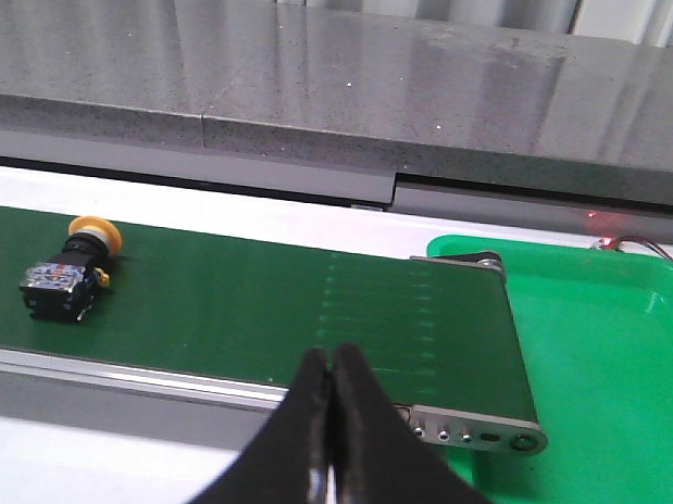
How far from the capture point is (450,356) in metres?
0.36

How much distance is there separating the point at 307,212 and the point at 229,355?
307mm

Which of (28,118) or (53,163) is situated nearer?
(28,118)

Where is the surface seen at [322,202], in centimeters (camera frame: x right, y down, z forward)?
(-1.7, -6.0, 65.0)

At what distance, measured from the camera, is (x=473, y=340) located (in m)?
0.38

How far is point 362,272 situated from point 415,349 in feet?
0.29

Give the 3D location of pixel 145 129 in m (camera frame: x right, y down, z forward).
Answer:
(-0.217, -0.139, 0.606)

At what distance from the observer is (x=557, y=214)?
0.63 m

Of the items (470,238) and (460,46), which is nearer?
(470,238)

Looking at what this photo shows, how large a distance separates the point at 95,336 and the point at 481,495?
33.6 centimetres

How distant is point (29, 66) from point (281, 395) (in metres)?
0.58

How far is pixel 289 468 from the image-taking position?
0.07 metres

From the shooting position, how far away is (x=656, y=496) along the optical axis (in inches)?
14.34

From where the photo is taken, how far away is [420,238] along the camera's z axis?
0.60 meters

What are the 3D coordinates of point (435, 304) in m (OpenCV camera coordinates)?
(0.074, 0.039, 0.403)

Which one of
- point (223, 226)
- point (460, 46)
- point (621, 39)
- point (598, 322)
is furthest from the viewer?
point (621, 39)

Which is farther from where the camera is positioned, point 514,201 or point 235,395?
point 514,201

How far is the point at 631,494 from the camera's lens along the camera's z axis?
0.36m

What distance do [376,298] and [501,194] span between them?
291 millimetres

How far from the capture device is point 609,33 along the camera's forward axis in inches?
42.91

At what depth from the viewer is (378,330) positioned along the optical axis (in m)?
0.38

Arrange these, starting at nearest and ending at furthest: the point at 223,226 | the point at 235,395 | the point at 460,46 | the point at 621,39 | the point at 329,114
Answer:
the point at 235,395 < the point at 223,226 < the point at 329,114 < the point at 460,46 < the point at 621,39

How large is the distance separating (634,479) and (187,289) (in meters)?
0.34
